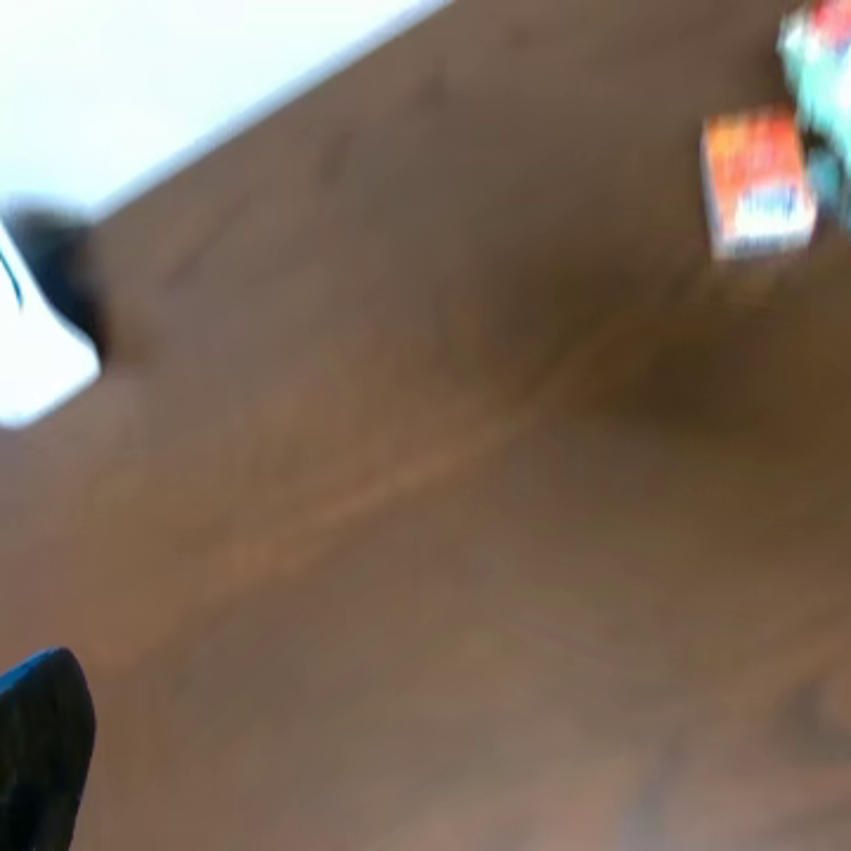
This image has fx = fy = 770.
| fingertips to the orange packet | 394 mm. |
